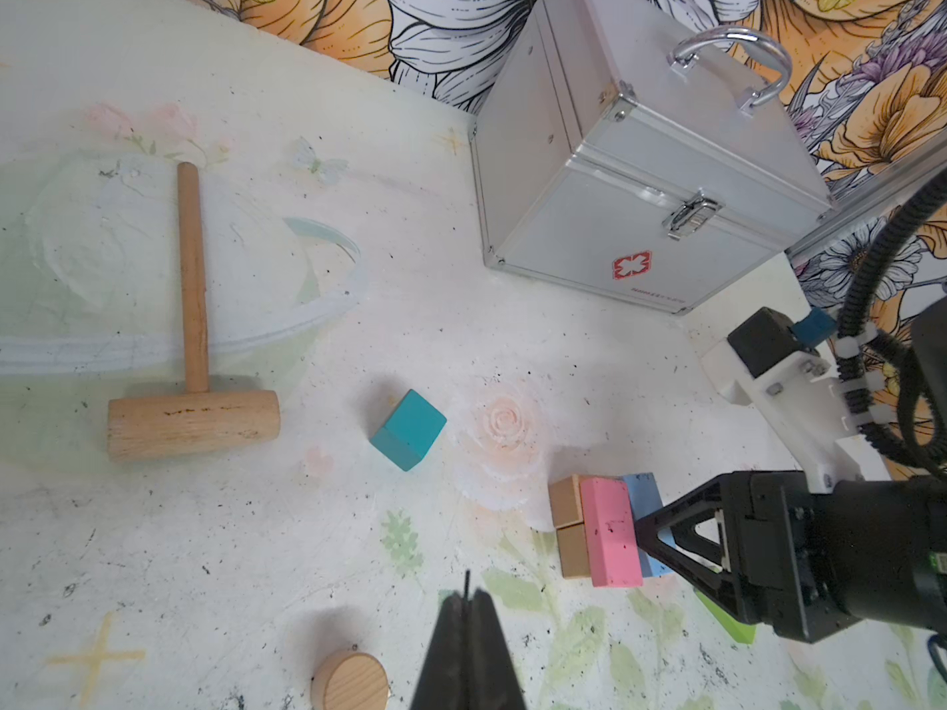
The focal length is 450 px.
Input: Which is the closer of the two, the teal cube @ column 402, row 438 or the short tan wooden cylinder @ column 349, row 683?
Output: The short tan wooden cylinder, by the look of it.
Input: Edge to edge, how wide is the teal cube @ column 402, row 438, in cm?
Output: Around 3.9 cm across.
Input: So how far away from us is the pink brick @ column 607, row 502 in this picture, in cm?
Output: 28.7 cm or so.
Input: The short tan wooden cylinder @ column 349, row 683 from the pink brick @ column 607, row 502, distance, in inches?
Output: Best guess: 6.8 in.
